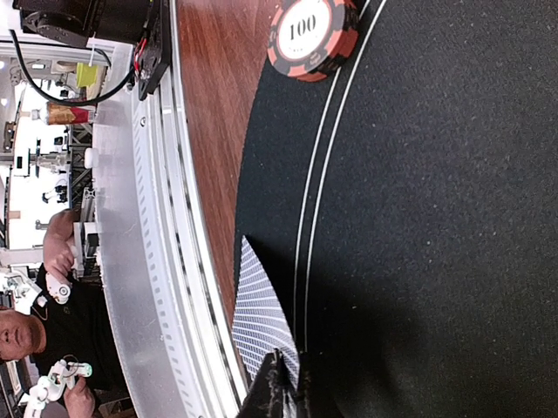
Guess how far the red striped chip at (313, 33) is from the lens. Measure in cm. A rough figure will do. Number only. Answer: 9
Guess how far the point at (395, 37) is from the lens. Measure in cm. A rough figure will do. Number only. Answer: 8
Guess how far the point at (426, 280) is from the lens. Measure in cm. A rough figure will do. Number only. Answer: 8
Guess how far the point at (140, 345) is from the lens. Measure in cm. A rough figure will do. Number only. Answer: 33
